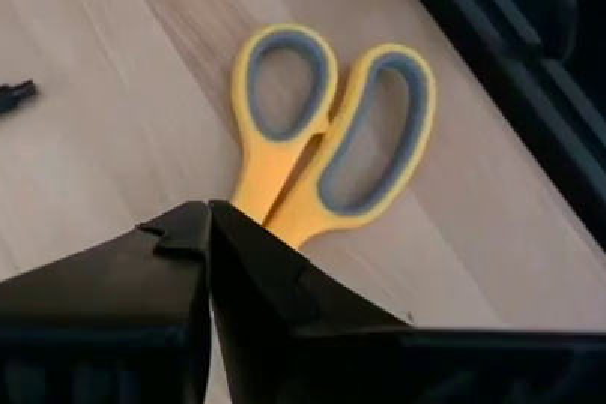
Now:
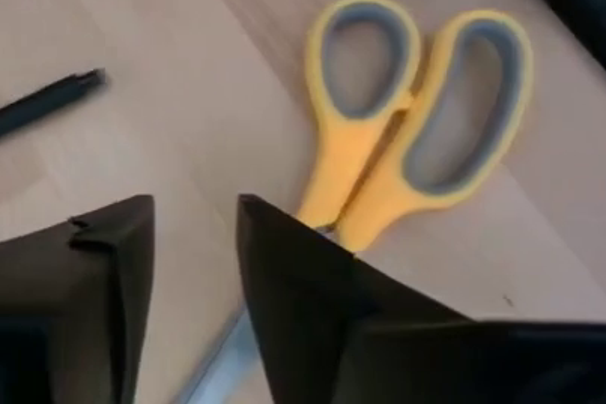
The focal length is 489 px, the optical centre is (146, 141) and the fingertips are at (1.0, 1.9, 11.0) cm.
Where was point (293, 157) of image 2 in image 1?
[218, 175]
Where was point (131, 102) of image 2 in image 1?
[62, 115]
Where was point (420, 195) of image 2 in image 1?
[333, 216]
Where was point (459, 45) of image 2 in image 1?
[372, 76]
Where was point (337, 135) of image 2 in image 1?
[259, 156]
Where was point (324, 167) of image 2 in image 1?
[246, 186]
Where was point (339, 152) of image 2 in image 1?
[260, 172]
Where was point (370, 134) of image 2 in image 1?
[290, 156]
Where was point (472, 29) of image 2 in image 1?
[385, 61]
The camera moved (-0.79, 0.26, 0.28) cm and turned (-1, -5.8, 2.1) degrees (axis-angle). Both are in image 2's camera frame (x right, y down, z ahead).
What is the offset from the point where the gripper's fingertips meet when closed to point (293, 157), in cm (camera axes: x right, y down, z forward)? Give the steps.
Match in image 1: (218, 175)
Lens distortion: small
Corrected for the turn = (218, 175) rotated by (1, 5.8, -2.1) degrees = (270, 163)
Shift in x = 270 − 293 = -23 px
Pixels from centre = 270 − 146 = 124 px
Depth = (focal length × move right − pixels from centre × move ahead) / shift = (489 × (-0.79) − 124 × 0.28) / (-23) = (-386.31 − 34.72) / (-23) = -421.03 / (-23) = 18.3 cm
Right of the camera = (x − centre x) × depth / focal length = (293 − 146) × 18.3 / 489 = 5.5 cm
Down from the camera = (y − centre y) × depth / focal length = (157 − 141) × 18.3 / 489 = 0.6 cm
From the fingertips = (right, down, depth) − fingertips = (5.5, 0.6, 18.3) − (1.0, 1.9, 11.0) = (4.5, -1.3, 7.3) cm
If I closed now, would that point be between the fingertips? no
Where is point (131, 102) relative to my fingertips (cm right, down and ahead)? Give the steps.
Match in image 1: (62, 115)
Lens distortion: small
Corrected for the turn = (62, 115) rotated by (1, 5.8, -2.1) degrees = (111, 109)
Shift in x = 111 − 131 = -20 px
Pixels from centre = 111 − 146 = -35 px
Depth = (focal length × move right − pixels from centre × move ahead) / shift = (489 × (-0.79) − (-35) × 0.28) / (-20) = (-386.31 − (-9.8)) / (-20) = -376.51 / (-20) = 18.8 cm
Right of the camera = (x − centre x) × depth / focal length = (131 − 146) × 18.8 / 489 = -0.6 cm
Down from the camera = (y − centre y) × depth / focal length = (102 − 141) × 18.8 / 489 = -1.5 cm
From the fingertips = (right, down, depth) − fingertips = (-0.6, -1.5, 18.8) − (1.0, 1.9, 11.0) = (-1.6, -3.4, 7.8) cm
If I closed now, would that point be between the fingertips? no
